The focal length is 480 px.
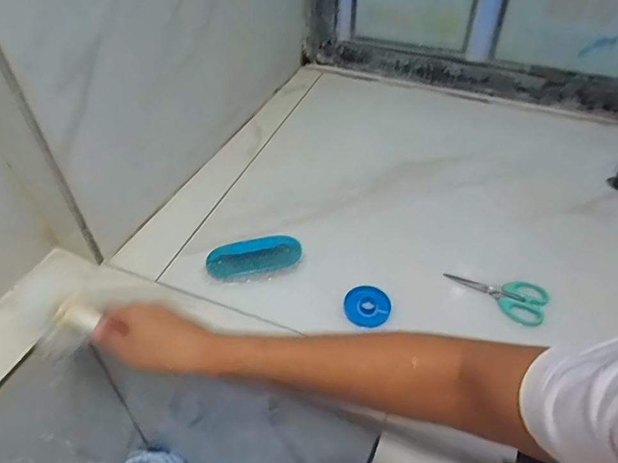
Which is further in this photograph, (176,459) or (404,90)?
(404,90)

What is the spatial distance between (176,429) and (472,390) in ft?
2.115

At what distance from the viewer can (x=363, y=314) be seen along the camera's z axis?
576 mm

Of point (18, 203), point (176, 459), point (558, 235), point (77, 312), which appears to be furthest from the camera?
point (176, 459)

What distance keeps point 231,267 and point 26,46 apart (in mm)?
344

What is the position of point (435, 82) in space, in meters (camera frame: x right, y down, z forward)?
(0.247, -0.289, 0.931)

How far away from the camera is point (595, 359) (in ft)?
0.895

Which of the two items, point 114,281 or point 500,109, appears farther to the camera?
point 500,109

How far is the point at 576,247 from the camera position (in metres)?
0.665

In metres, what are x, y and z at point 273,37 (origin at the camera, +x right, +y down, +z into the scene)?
(-0.063, -0.347, 0.857)

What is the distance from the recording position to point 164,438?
0.827m

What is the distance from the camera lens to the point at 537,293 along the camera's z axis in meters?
0.593

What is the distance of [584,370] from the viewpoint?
0.890ft

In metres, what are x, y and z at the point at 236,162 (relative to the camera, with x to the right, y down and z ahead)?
(-0.130, -0.123, 0.857)

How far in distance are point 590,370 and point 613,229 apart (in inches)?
21.59

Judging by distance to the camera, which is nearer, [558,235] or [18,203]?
[18,203]

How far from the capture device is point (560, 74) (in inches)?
34.12

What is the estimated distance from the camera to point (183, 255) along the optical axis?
0.668 meters

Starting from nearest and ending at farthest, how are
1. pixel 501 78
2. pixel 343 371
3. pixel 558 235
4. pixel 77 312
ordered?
pixel 343 371 → pixel 77 312 → pixel 558 235 → pixel 501 78

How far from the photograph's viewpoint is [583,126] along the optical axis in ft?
2.893

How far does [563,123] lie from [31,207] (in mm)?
898

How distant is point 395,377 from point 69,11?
1.797ft

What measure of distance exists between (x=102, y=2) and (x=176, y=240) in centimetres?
41.7
